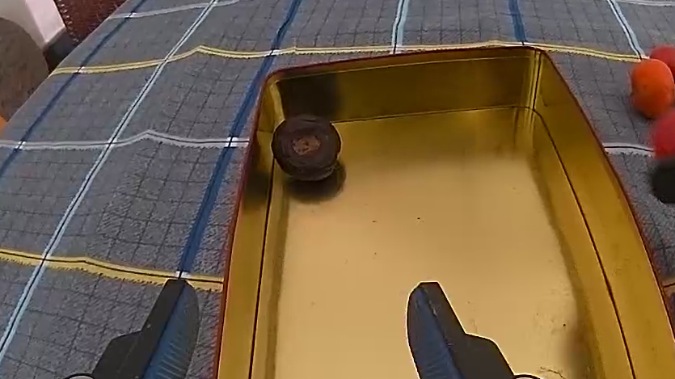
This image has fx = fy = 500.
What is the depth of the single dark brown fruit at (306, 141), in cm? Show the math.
Actual size ≈ 4.0 cm
Endpoints: (303, 183), (308, 116)
Size in the image = sqrt((308 - 303)^2 + (183 - 116)^2) = 67 px
Distance = focal length * actual size / size in the image = 500 * 4.0 / 67 = 29.9 cm
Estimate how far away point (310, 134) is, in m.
0.289
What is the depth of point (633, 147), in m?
0.266
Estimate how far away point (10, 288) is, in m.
0.277
